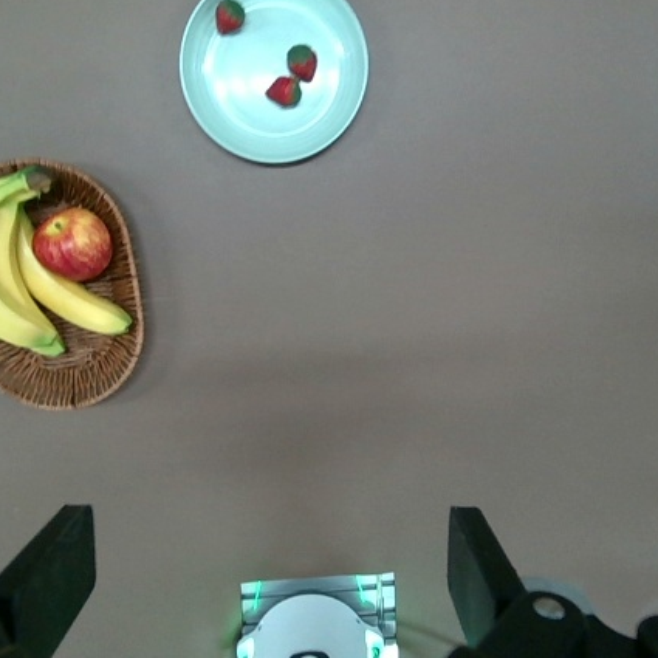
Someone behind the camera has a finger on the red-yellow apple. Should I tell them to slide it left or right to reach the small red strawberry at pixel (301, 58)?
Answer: right
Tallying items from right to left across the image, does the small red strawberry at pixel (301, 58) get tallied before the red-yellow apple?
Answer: yes
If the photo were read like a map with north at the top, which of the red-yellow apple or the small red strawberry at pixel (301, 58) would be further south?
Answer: the red-yellow apple
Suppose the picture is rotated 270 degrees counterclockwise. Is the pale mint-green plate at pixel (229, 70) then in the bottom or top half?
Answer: top
